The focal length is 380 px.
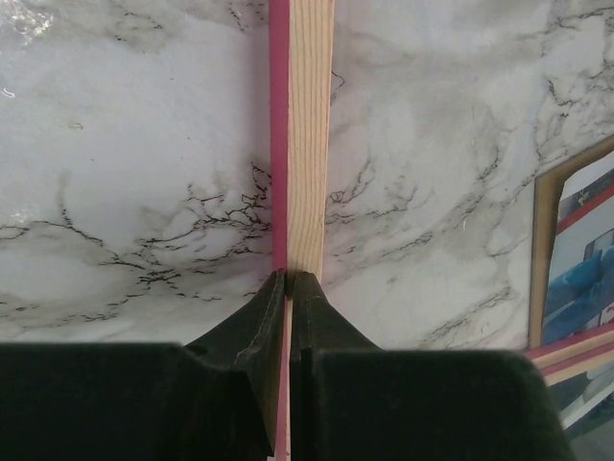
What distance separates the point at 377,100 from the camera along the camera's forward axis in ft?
0.503

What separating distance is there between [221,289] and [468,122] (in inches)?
5.42

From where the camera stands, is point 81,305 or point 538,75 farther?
point 538,75

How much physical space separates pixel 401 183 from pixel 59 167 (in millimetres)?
136

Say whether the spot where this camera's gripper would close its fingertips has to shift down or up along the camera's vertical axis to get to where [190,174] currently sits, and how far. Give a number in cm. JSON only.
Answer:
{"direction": "up", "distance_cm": 4.1}

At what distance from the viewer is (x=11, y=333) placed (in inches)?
5.23

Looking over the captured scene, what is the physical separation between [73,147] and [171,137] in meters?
0.030

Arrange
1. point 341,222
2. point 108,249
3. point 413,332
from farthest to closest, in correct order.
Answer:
point 413,332 → point 341,222 → point 108,249

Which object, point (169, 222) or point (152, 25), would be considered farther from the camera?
point (169, 222)

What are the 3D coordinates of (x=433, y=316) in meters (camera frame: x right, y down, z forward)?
(0.075, 0.049, 0.228)

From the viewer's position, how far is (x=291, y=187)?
13.8 centimetres

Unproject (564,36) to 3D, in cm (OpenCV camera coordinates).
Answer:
(12.3, -9.6, 18.0)

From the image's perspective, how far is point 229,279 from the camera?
0.160 m

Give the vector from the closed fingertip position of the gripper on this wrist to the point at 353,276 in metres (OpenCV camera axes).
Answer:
(0.028, 0.002, 0.039)

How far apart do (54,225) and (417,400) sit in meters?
0.134

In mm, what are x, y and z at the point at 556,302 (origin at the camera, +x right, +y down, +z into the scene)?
(182, 49, 273)

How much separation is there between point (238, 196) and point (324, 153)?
37 millimetres

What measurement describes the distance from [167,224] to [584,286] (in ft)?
0.983

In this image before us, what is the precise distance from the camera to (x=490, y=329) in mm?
262

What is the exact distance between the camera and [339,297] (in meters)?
0.190

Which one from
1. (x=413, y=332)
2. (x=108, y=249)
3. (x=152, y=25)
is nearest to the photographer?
(x=152, y=25)

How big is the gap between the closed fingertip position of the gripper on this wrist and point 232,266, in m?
0.028

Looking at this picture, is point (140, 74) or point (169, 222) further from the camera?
point (169, 222)

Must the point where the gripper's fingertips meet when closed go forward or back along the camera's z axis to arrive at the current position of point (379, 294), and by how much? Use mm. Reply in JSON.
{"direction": "forward", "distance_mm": 52}

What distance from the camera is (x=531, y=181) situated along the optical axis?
8.44 inches

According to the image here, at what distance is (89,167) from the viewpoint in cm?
12.1

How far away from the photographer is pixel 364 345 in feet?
0.257
